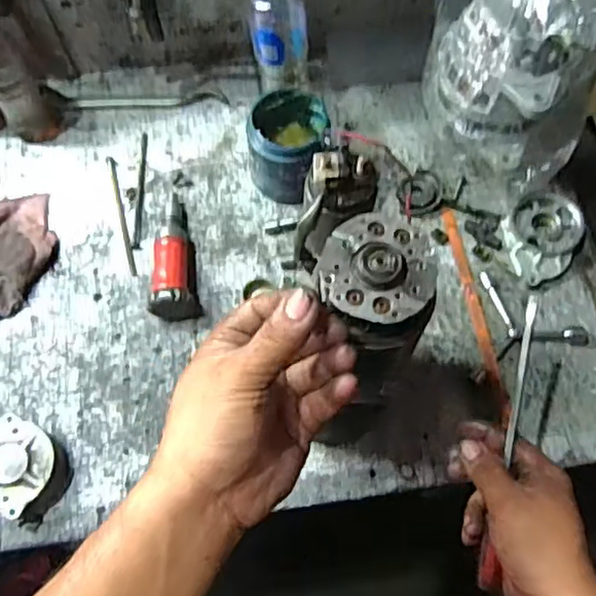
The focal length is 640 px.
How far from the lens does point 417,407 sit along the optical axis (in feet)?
2.200

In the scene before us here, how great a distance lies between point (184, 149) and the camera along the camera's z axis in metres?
0.799

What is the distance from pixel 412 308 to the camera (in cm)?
37.1

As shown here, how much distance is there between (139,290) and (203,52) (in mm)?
340

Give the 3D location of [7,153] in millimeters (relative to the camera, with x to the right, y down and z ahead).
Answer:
(-363, -181, 798)

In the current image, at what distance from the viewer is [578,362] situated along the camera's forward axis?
0.688 meters

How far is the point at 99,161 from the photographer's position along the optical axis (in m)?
0.791

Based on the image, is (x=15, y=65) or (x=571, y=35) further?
(x=15, y=65)

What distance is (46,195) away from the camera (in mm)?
776

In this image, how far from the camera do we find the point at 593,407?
670 mm

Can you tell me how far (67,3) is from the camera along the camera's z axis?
0.747m

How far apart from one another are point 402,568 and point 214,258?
3.214ft

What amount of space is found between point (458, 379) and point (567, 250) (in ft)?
0.662

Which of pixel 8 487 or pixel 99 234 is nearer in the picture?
pixel 8 487

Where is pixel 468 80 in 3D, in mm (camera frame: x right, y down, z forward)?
(182, -232, 682)

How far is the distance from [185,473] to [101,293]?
0.428 m

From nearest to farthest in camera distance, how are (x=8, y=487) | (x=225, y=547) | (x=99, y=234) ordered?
(x=225, y=547)
(x=8, y=487)
(x=99, y=234)

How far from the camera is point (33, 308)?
0.708 m

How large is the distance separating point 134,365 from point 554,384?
1.472 ft

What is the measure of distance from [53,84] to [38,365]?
384 millimetres

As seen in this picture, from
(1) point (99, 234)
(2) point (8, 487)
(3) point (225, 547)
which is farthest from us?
(1) point (99, 234)

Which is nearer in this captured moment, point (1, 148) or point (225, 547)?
point (225, 547)

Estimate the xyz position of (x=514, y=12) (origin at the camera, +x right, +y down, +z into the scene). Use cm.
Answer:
(20.9, -27.5, 61.6)
